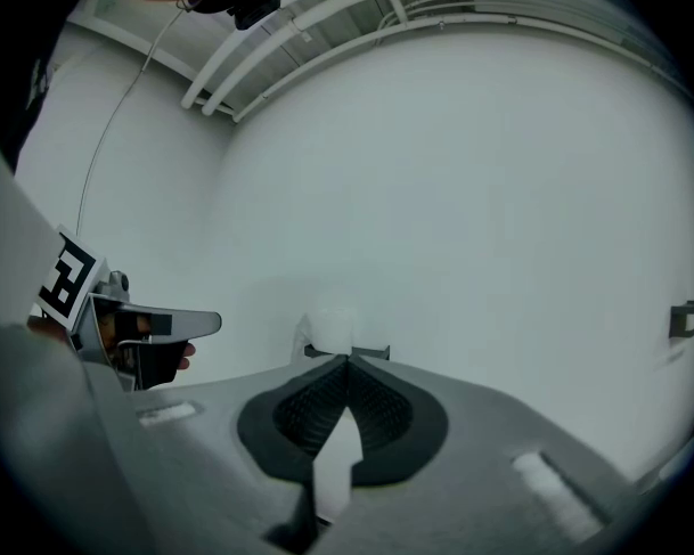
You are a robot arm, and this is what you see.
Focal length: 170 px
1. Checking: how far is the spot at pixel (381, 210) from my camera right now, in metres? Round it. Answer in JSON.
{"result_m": 0.42}
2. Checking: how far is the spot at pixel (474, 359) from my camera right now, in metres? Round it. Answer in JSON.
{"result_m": 0.30}
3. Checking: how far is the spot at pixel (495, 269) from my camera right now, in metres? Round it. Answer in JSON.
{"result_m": 0.30}
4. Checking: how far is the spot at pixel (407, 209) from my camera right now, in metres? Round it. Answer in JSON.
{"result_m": 0.39}
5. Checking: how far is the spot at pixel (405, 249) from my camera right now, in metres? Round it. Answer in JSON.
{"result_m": 0.39}
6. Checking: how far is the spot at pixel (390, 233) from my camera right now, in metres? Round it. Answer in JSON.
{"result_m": 0.41}
